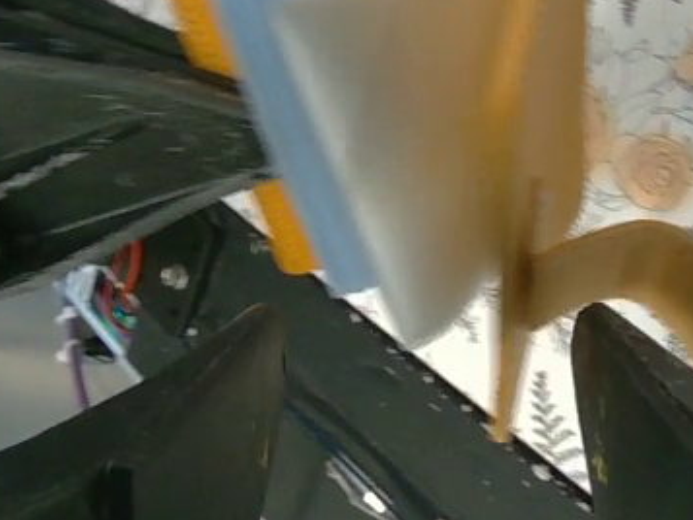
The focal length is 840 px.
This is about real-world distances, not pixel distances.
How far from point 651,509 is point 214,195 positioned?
0.399 feet

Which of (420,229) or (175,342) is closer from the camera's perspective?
(420,229)

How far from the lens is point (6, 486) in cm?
7.5

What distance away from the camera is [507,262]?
0.555 feet

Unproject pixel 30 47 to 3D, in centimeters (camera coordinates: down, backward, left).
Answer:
(-4.1, -16.5, 6.0)

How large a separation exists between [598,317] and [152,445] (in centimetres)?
7.5

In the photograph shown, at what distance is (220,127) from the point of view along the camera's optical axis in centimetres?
18.0

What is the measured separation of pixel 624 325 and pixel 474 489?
23.1 cm

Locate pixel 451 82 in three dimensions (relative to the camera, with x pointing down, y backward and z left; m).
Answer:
(-0.032, -0.148, -0.019)

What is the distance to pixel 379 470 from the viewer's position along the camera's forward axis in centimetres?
37.6

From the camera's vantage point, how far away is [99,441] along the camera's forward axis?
0.293 feet

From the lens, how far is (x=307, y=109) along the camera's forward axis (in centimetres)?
14.2

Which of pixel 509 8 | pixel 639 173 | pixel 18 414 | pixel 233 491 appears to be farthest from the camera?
pixel 18 414

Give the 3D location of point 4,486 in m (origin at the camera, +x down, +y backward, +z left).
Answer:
(0.019, -0.076, 0.029)

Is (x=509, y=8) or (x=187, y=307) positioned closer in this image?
(x=509, y=8)

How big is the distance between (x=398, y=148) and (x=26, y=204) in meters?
0.089

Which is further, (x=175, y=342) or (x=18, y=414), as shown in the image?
(x=18, y=414)

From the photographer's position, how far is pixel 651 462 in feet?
0.314

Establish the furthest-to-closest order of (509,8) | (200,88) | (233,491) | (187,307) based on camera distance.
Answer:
(187,307) > (200,88) > (509,8) > (233,491)

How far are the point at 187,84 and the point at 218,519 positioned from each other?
0.094m

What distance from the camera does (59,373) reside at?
587 millimetres

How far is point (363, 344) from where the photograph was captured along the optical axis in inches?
15.12
